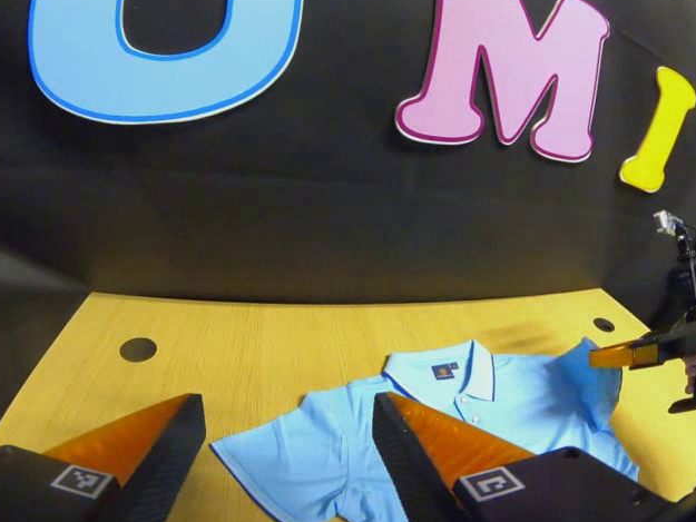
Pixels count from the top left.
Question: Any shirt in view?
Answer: Yes.

